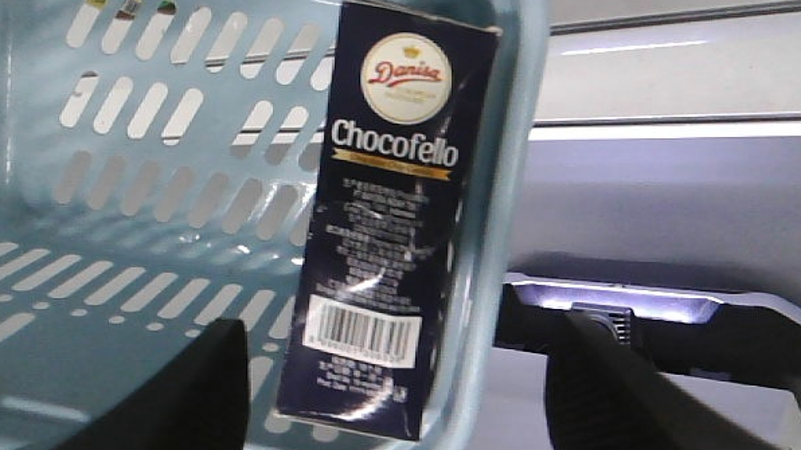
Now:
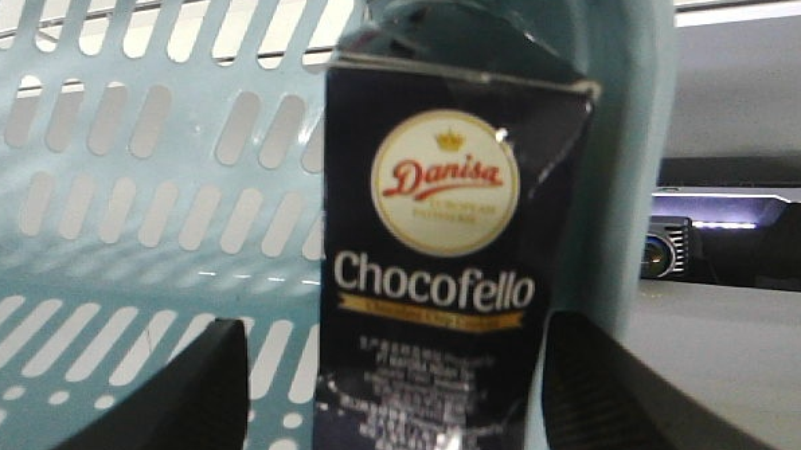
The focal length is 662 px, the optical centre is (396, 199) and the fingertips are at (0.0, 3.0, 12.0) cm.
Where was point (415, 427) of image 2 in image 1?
[374, 246]
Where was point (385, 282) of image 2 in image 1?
[363, 140]
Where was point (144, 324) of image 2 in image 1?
[150, 279]
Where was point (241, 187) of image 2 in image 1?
[247, 177]
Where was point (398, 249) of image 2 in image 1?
[374, 119]
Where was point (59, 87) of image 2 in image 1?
[113, 82]
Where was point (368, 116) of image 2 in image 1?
[363, 33]
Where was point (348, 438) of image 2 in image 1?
[328, 257]
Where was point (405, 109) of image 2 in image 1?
[386, 31]
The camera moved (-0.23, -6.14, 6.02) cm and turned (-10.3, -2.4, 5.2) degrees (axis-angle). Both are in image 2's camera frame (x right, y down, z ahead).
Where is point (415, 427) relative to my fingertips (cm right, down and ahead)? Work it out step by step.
Same point in image 1: (374, 246)
Lens distortion: small
Corrected for the turn = (374, 246) rotated by (10.3, 2.4, -5.2) degrees = (401, 127)
Disparity in y = 127 − 427 = -300 px
Pixels from centre = 127 − 199 = -72 px
Depth = (focal length × move down − pixels from centre × move ahead) ÷ disparity = (662 × (-6.14) − (-72) × 6.02) ÷ (-300) = (-4064.68 − (-433.44)) ÷ (-300) = -3631.24 ÷ (-300) = 12.1 cm
Right of the camera = (x − centre x) × depth ÷ focal length = (415 − 396) × 12.1 ÷ 662 = 0.3 cm
Down from the camera = (y − centre y) × depth ÷ focal length = (427 − 199) × 12.1 ÷ 662 = 4.2 cm
From the fingertips = (right, down, depth) − fingertips = (0.3, 4.2, 12.1) − (0.0, 3.0, 12.0) = (0.3, 1.2, 0.1) cm
Is that point where the fingertips would close? maybe
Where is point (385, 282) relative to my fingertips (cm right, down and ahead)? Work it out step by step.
Same point in image 1: (363, 140)
Lens distortion: small
Corrected for the turn = (363, 140) rotated by (10.3, 2.4, -5.2) degrees = (379, 19)
Disparity in y = 19 − 282 = -263 px
Pixels from centre = 19 − 199 = -180 px
Depth = (focal length × move down − pixels from centre × move ahead) ÷ disparity = (662 × (-6.14) − (-180) × 6.02) ÷ (-263) = (-4064.68 − (-1083.6)) ÷ (-263) = -2981.08 ÷ (-263) = 11.3 cm
Right of the camera = (x − centre x) × depth ÷ focal length = (385 − 396) × 11.3 ÷ 662 = -0.2 cm
Down from the camera = (y − centre y) × depth ÷ focal length = (282 − 199) × 11.3 ÷ 662 = 1.4 cm
From the fingertips = (right, down, depth) − fingertips = (-0.2, 1.4, 11.3) − (0.0, 3.0, 12.0) = (-0.2, -1.6, -0.7) cm
Is that point where the fingertips would close? maybe
